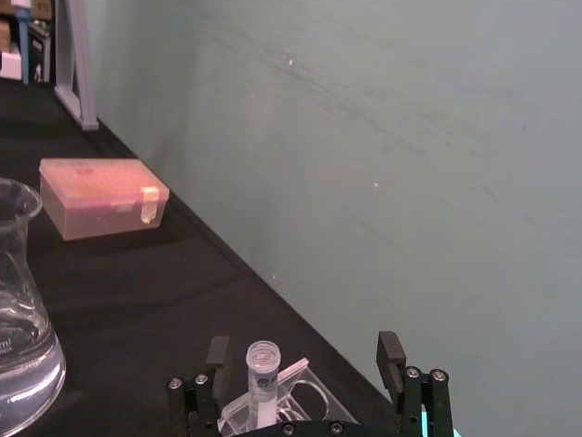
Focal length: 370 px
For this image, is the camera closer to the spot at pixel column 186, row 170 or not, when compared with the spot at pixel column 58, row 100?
No.
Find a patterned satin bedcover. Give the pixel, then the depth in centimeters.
This photo doesn't show any patterned satin bedcover.
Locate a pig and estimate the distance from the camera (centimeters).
I don't see the pig anywhere in the frame.
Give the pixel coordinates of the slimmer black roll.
I can't spot any slimmer black roll.
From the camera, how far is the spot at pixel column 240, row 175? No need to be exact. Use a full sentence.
In camera coordinates, the spot at pixel column 240, row 175 has a depth of 97 cm.
